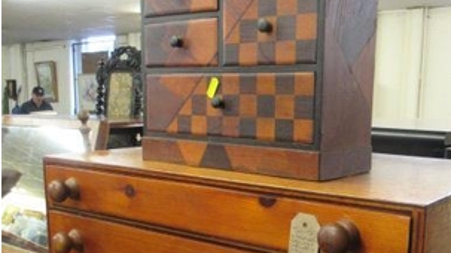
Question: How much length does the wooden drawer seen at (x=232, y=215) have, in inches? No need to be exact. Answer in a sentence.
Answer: Based on the photo, the length of the wooden drawer seen at (x=232, y=215) is estimated at 19in.

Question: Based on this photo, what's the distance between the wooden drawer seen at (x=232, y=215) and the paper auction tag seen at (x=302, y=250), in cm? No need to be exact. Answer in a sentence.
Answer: From the wooden drawer seen at (x=232, y=215) to the paper auction tag seen at (x=302, y=250) it is 12cm.

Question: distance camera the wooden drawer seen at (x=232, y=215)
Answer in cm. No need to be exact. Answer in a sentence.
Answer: The camera sees the wooden drawer seen at (x=232, y=215) at a depth of 100cm.

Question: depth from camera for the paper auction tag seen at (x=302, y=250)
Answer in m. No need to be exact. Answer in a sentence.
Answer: The paper auction tag seen at (x=302, y=250) is at a depth of 0.94m.

